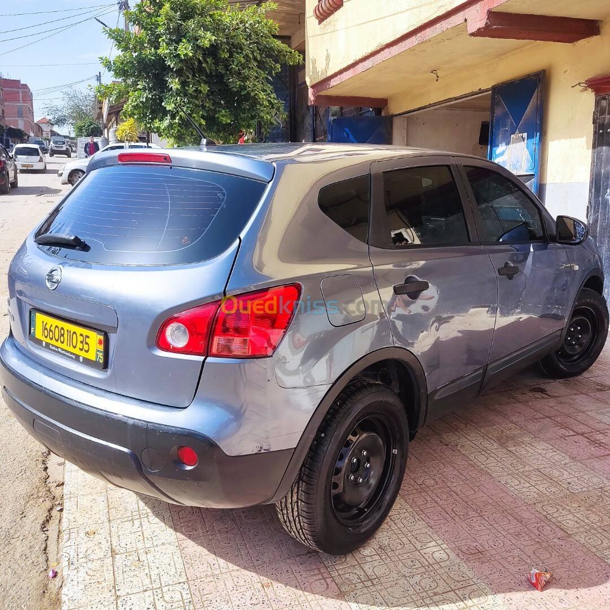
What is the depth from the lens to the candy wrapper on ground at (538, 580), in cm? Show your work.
Edges: (547, 571), (535, 589)
True size parallel to the image plane ~ 8.8 cm
Size in pixels = sqrt((547 - 535)**2 + (589 - 571)**2) = 22 px
Focal length ~ 580 px
Distance from the camera = focal length * true size / size in pixels = 580 * 8.8 / 22 = 232.0 cm
